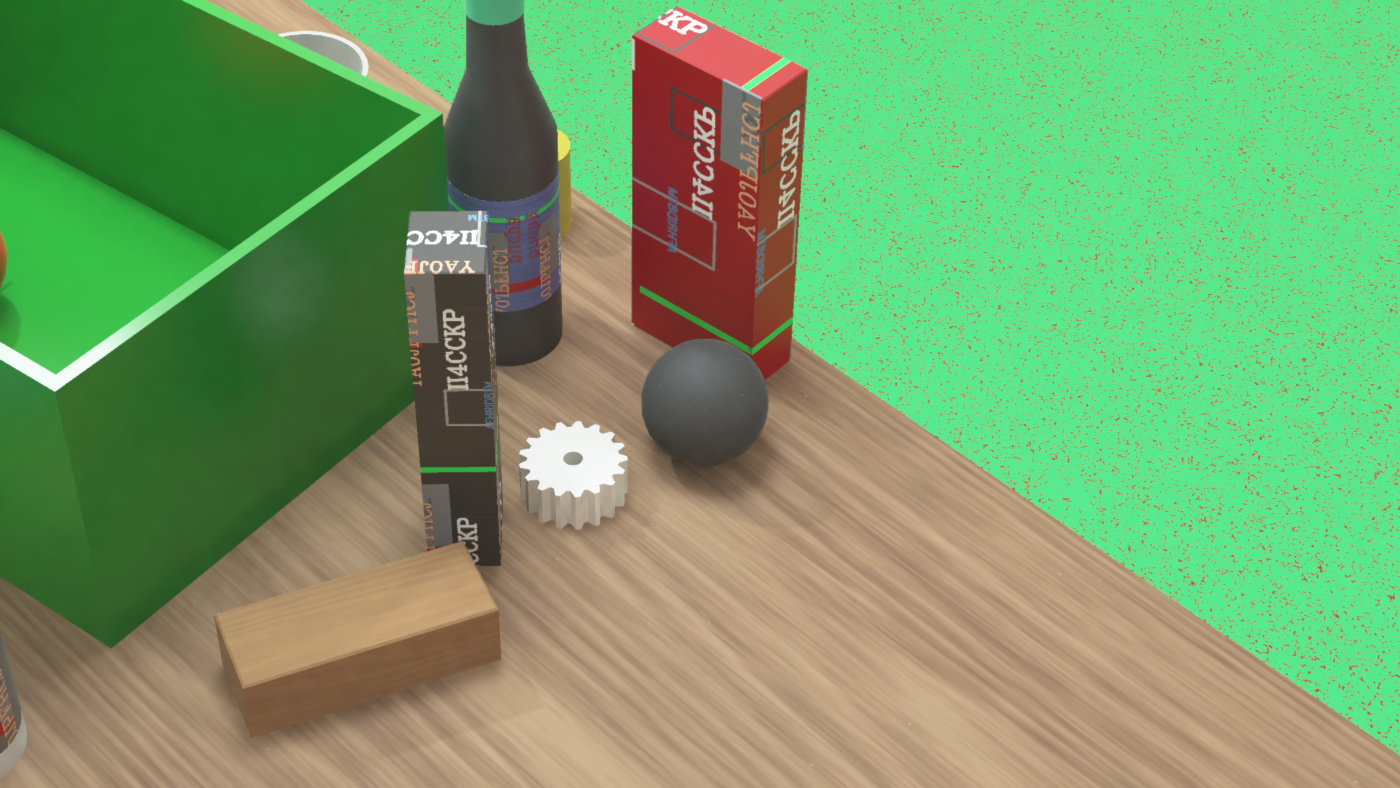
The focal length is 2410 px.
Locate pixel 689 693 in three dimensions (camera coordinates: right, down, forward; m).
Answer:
(-0.005, 0.144, 1.158)

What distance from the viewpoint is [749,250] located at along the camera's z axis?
125.1cm

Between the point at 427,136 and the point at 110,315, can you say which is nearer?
the point at 427,136

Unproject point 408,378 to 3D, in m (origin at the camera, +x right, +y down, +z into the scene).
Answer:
(-0.156, -0.008, 1.291)

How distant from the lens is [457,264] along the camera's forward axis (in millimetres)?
1089

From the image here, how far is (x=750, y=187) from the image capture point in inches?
48.19

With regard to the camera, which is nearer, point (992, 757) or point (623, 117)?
point (992, 757)

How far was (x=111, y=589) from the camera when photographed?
1151 millimetres

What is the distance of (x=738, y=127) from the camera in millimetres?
1206

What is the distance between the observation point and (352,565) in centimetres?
121.5

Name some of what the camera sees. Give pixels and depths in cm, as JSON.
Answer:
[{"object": "bottle", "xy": [509, 178], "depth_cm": 124.0}, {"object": "block", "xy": [358, 638], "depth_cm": 113.0}]

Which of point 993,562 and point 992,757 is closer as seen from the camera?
point 992,757

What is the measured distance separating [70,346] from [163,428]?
222 mm

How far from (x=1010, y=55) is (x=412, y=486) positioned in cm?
181.2

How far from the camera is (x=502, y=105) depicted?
1222 mm

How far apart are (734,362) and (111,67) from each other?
0.41 meters

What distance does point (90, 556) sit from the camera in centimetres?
112.8

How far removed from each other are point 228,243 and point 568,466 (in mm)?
283
